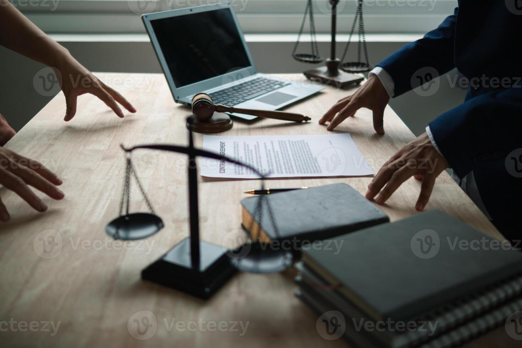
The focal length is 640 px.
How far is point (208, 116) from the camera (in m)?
1.225
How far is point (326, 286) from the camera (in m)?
0.793
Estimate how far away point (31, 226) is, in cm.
93.8
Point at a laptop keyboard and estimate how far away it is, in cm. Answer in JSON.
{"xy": [245, 91], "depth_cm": 141.6}
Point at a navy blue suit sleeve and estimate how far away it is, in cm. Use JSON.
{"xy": [423, 56], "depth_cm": 130.8}
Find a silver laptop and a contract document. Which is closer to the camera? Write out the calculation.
Silver laptop: at (215, 60), depth ~ 143.1 cm
Contract document: at (284, 156), depth ~ 112.5 cm
Comparison: 112.5 < 143.1
Closer to the camera: contract document
